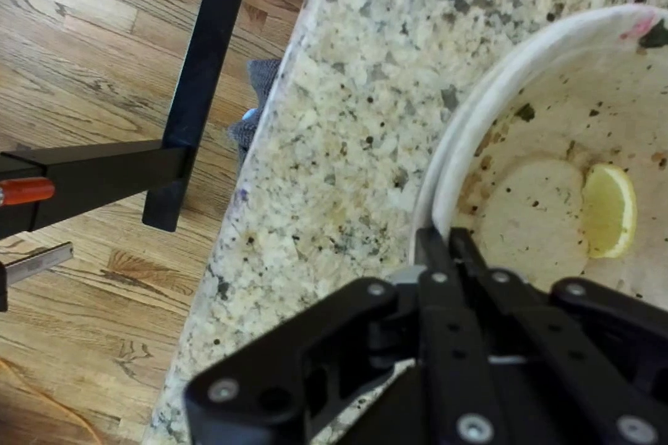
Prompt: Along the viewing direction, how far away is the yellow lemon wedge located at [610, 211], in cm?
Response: It's roughly 23.0 centimeters from the lens.

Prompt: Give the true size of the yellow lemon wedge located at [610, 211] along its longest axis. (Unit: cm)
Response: It's 4.8 centimeters long.

